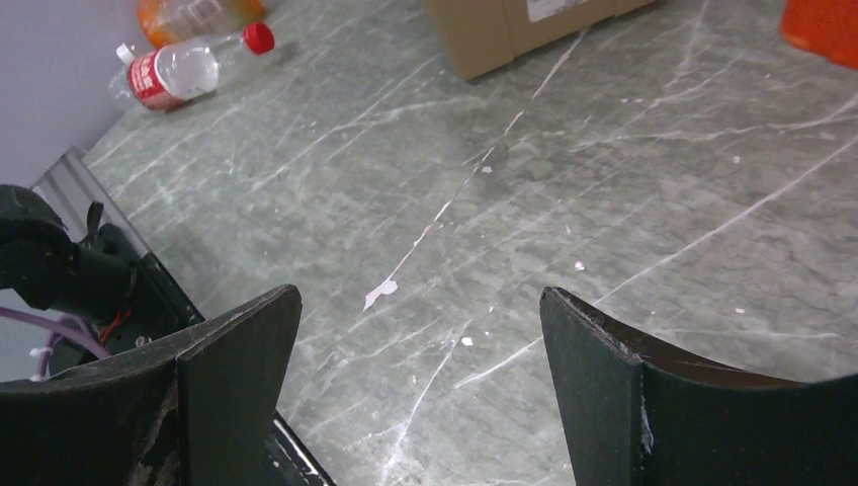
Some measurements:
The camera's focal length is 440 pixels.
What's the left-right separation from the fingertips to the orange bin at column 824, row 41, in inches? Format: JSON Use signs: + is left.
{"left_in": -10.8}
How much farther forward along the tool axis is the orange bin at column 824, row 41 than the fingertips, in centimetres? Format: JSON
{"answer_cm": 22.0}
